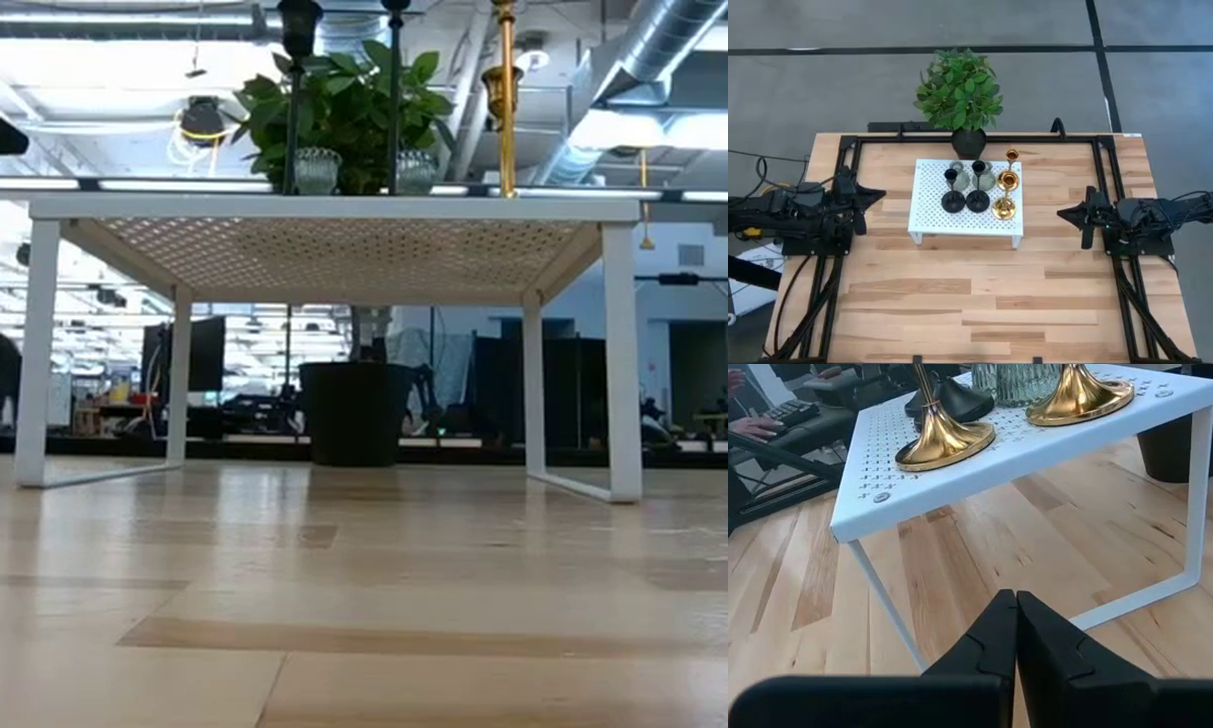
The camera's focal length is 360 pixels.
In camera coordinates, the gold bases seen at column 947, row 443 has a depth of 195 mm.
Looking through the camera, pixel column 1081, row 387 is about 191 mm away.
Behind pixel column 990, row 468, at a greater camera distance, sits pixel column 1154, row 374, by 59 mm.
